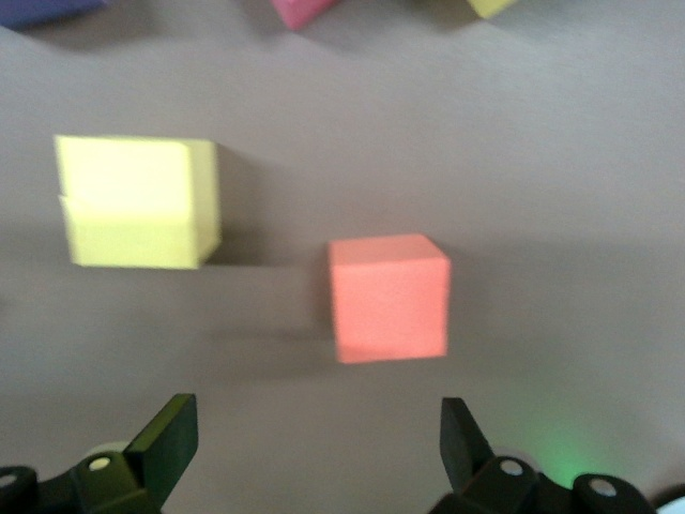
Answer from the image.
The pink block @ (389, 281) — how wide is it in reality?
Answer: The pink block @ (389, 281): about 6 cm.
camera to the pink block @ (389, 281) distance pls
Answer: 23 cm from the camera.
